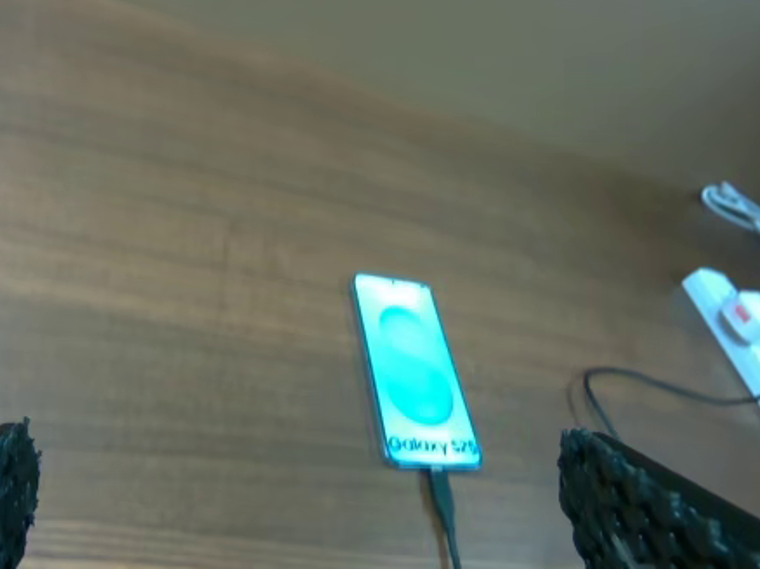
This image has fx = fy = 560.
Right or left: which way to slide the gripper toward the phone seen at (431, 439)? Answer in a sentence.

The lateral correction needed for the phone seen at (431, 439) is to the right.

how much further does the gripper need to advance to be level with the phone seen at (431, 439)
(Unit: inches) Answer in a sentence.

Depth-wise, along the approach, the phone seen at (431, 439) lies in front of the fingers by 7.8in.

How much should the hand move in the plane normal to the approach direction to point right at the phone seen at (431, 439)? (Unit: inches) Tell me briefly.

Shift 3.0in right and 7.3in down.

